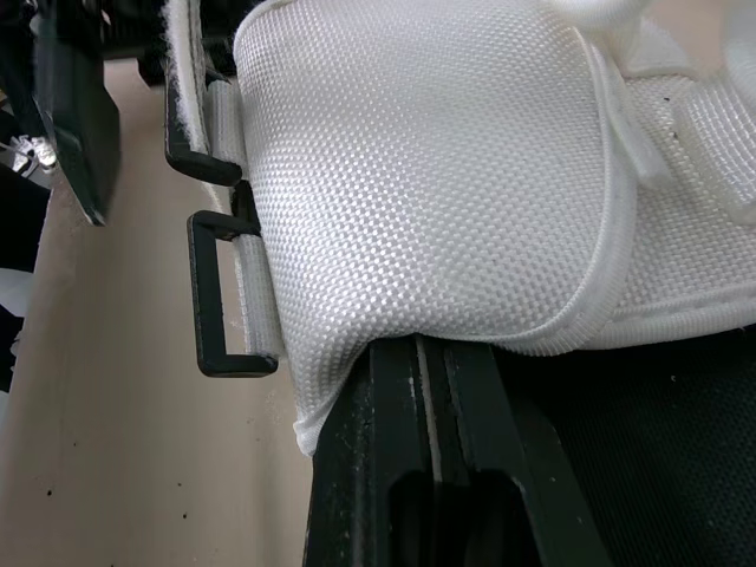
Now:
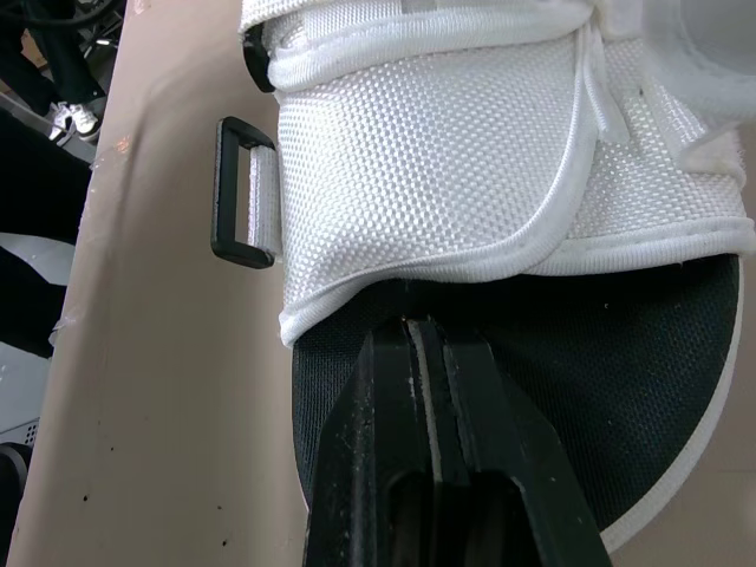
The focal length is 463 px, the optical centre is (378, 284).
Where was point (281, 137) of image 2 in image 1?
moved
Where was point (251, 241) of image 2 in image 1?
moved
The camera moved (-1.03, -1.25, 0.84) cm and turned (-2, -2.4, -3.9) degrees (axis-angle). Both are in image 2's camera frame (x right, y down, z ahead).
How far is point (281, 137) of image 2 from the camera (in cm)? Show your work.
Match in image 1: it moved, so can't triangulate
Depth by eye ≈ 11.3 cm
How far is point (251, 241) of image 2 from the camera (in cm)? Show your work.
Match in image 1: it moved, so can't triangulate
Depth by eye ≈ 10.7 cm
